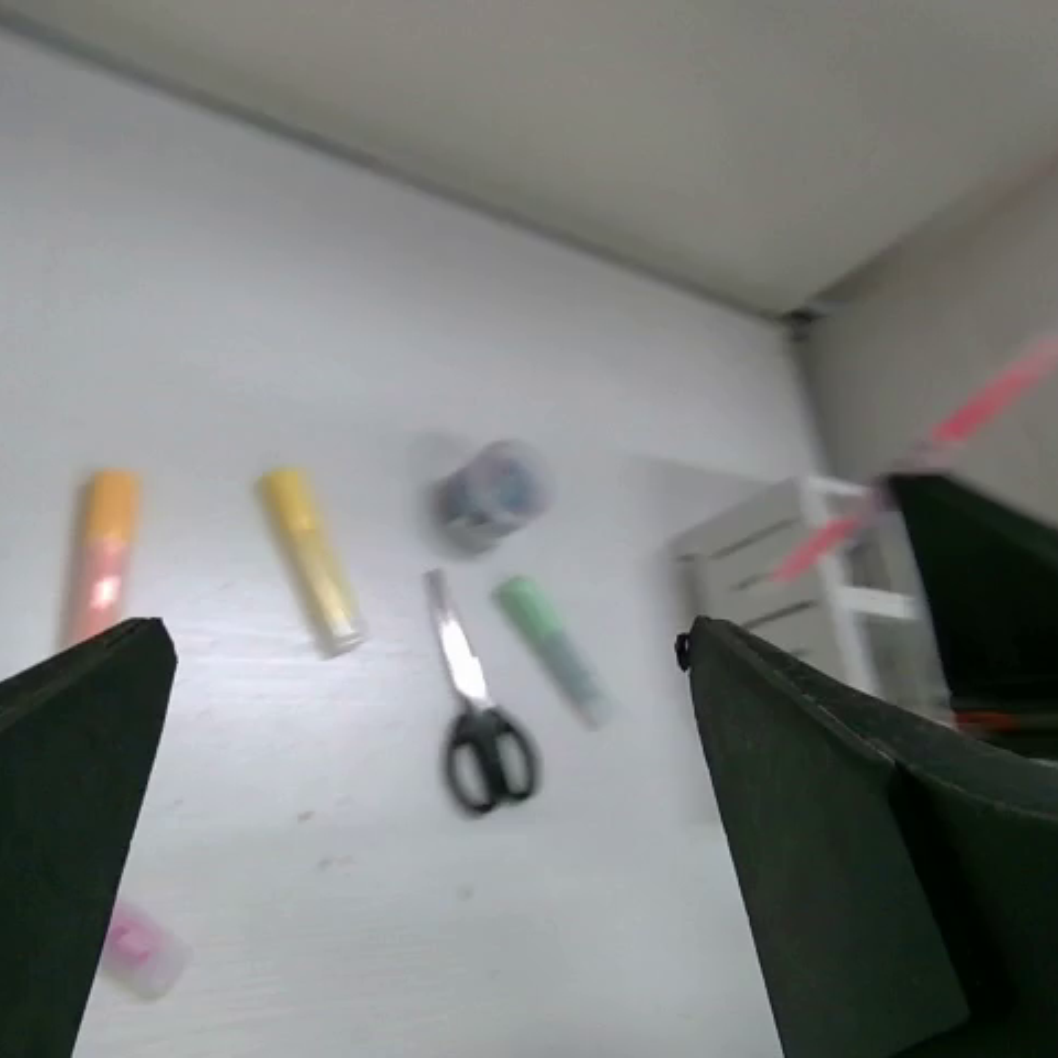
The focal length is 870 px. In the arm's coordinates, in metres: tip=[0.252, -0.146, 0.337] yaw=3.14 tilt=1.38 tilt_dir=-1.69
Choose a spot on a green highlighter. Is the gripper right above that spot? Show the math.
Green highlighter: at (523, 600)
Spot straight below the gripper: (93, 845)
Offset right in the picture ≈ 0.244 m
Offset up in the picture ≈ 0.170 m
Picture right, in the arm's axes = (cos(yaw), sin(yaw)) = (cos(3.14), sin(3.14)) = (-1.000, 0.002)
Picture up, in the arm's axes = (-sin(yaw), cos(yaw)) = (-0.002, -1.000)
Move = offset right × picture right + offset up × picture up = 0.244 × (-1.000, 0.002) + 0.170 × (-0.002, -1.000) = (-0.244, -0.170) m
New position = tip + move = (0.252, -0.146) + (-0.244, -0.170) = (0.008, -0.316) m
Distance to move = √((-0.244)² + (-0.170)²) = 0.297 m
Lined up (within 0.02 m)? 0.297 ≥ 0.02, so no
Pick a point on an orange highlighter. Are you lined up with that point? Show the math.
Orange highlighter: at (111, 508)
Spot straight below the gripper: (93, 845)
Offset right in the picture ≈ -0.022 m (measured parallel to the ground, though from here the point appears right of the landing spot)
Offset up in the picture ≈ 0.167 m
Picture right, in the arm's axes = (cos(yaw), sin(yaw)) = (cos(3.14), sin(3.14)) = (-1.000, 0.002)
Picture up, in the arm's axes = (-sin(yaw), cos(yaw)) = (-0.002, -1.000)
Move = offset right × picture right + offset up × picture up = -0.022 × (-1.000, 0.002) + 0.167 × (-0.002, -1.000) = (0.022, -0.167) m
New position = tip + move = (0.252, -0.146) + (0.022, -0.167) = (0.274, -0.313) m
Distance to move = √(0.022² + (-0.167)²) = 0.168 m
Lined up (within 0.02 m)? 0.168 ≥ 0.02, so no
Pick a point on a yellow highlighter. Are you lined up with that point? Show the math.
Yellow highlighter: at (296, 523)
Spot straight below the gripper: (93, 845)
Offset right in the picture ≈ 0.081 m
Offset up in the picture ≈ 0.186 m
Picture right, in the arm's axes = (cos(yaw), sin(yaw)) = (cos(3.14), sin(3.14)) = (-1.000, 0.002)
Picture up, in the arm's axes = (-sin(yaw), cos(yaw)) = (-0.002, -1.000)
Move = offset right × picture right + offset up × picture up = 0.081 × (-1.000, 0.002) + 0.186 × (-0.002, -1.000) = (-0.081, -0.186) m
New position = tip + move = (0.252, -0.146) + (-0.081, -0.186) = (0.171, -0.332) m
Distance to move = √((-0.081)² + (-0.186)²) = 0.203 m
Lined up (within 0.02 m)? 0.203 ≥ 0.02, so no
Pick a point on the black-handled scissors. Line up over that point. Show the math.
Black-handled scissors: at (488, 739)
Spot straight below the gripper: (93, 845)
Offset right in the picture ≈ 0.220 m
Offset up in the picture ≈ 0.075 m
Picture right, in the arm's axes = (cos(yaw), sin(yaw)) = (cos(3.14), sin(3.14)) = (-1.000, 0.002)
Picture up, in the arm's axes = (-sin(yaw), cos(yaw)) = (-0.002, -1.000)
Move = offset right × picture right + offset up × picture up = 0.220 × (-1.000, 0.002) + 0.075 × (-0.002, -1.000) = (-0.220, -0.075) m
New position = tip + move = (0.252, -0.146) + (-0.220, -0.075) = (0.032, -0.221) m
Distance to move = √((-0.220)² + (-0.075)²) = 0.232 m
Lined up to begin with (within 0.02 m)? 0.232 ≥ 0.02, so no
